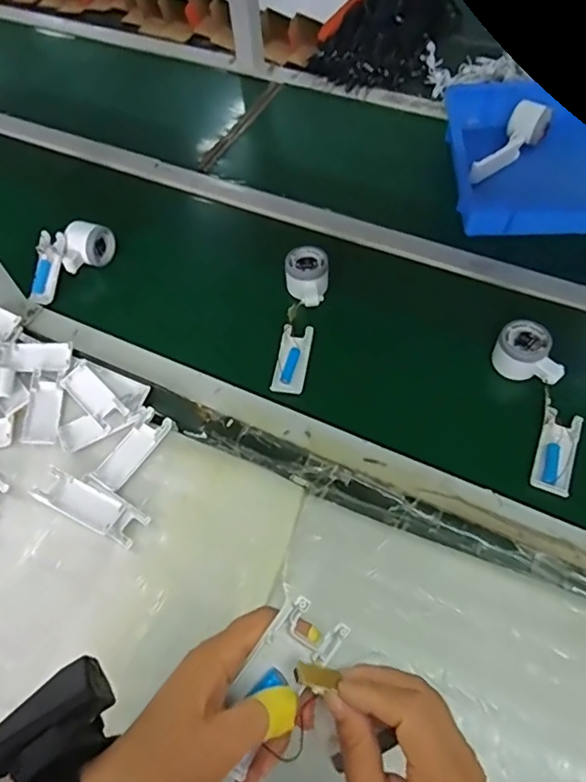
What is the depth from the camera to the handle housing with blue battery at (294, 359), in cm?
70.9
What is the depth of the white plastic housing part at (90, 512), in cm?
59.9
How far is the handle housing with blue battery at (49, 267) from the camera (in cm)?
78.9
